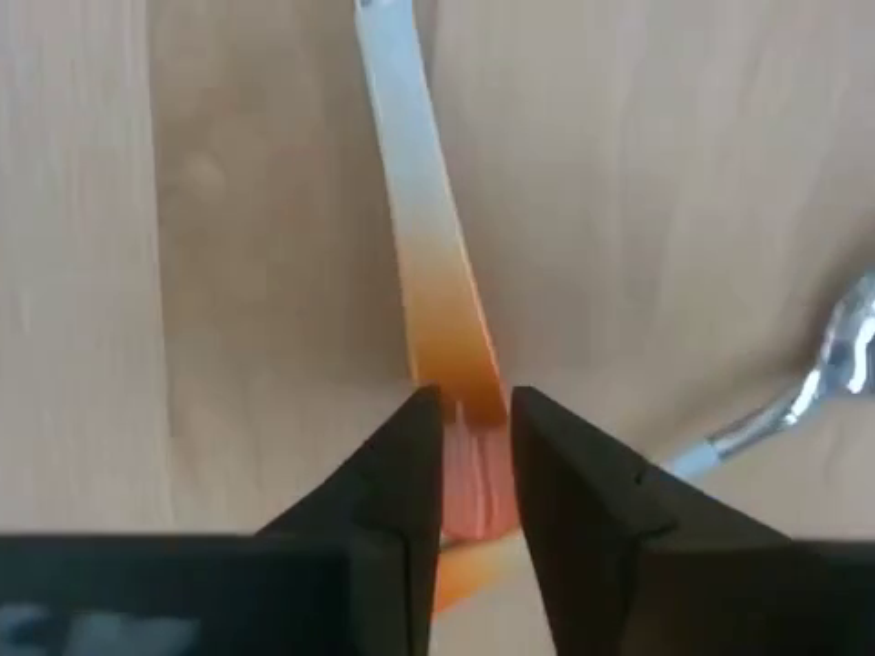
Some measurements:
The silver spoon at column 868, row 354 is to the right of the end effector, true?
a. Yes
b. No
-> a.
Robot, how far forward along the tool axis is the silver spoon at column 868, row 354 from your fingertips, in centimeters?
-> 1.0 cm
